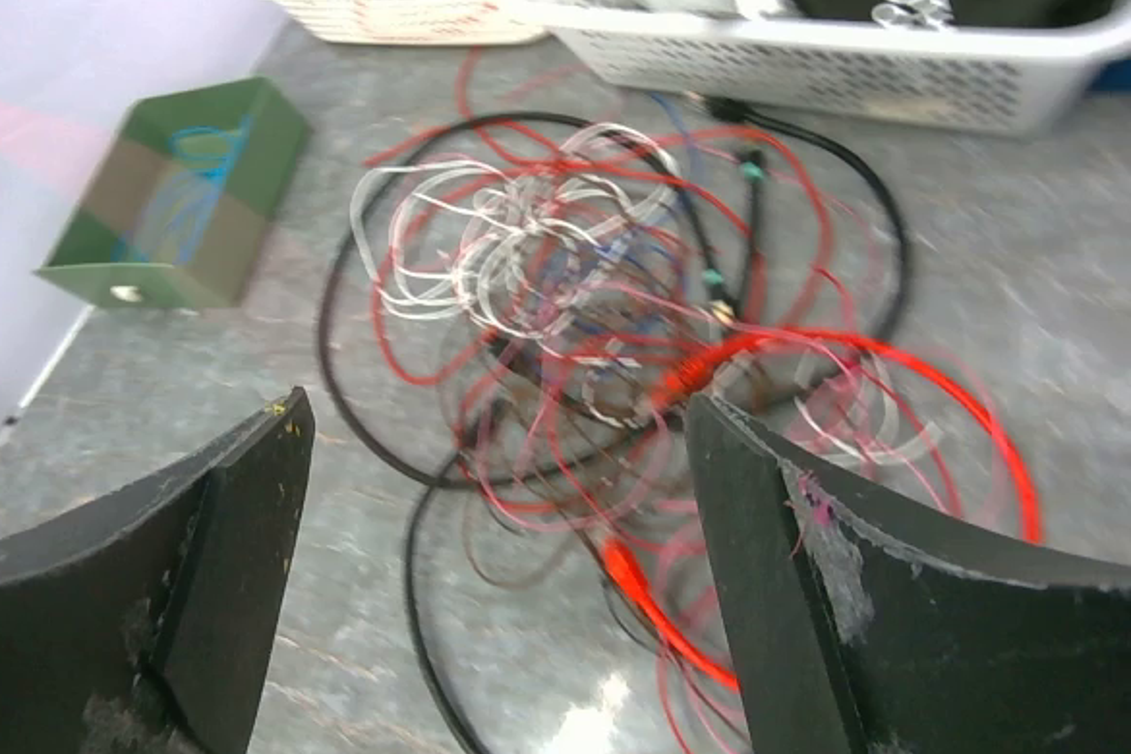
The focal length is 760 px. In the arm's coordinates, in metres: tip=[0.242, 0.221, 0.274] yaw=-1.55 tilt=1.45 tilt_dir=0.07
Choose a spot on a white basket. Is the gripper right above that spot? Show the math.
White basket: at (979, 80)
Where the gripper would land: (739, 631)
Offset right in the image ~ 0.165 m
Offset up in the image ~ 0.220 m
Image right, in the arm's axes = (cos(yaw), sin(yaw)) = (cos(-1.55), sin(-1.55)) = (0.021, -1.000)
Image up, in the arm's axes = (-sin(yaw), cos(yaw)) = (1.000, 0.021)
Move = offset right * image right + offset up * image up = 0.165 * (0.021, -1.000) + 0.220 * (1.000, 0.021) = (0.223, -0.160) m
Target = tip + move = (0.242, 0.221) + (0.223, -0.160) = (0.465, 0.061) m
Distance to move = sqrt(0.223**2 + (-0.160)**2) = 0.274 m
Lined up (within 0.02 m)? 0.274 >= 0.02, so no
